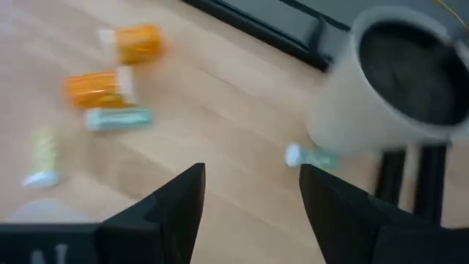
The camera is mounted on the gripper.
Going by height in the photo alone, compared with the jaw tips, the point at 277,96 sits higher.
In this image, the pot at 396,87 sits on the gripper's right.
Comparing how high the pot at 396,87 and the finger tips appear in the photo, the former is higher.
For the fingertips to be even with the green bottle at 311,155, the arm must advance 7.0 in.
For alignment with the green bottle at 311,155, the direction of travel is right.
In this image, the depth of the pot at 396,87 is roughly 8.0 in.
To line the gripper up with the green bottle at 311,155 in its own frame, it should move 3.5 in right and 3.1 in down.
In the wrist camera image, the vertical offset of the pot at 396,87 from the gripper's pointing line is 0.8 in up.
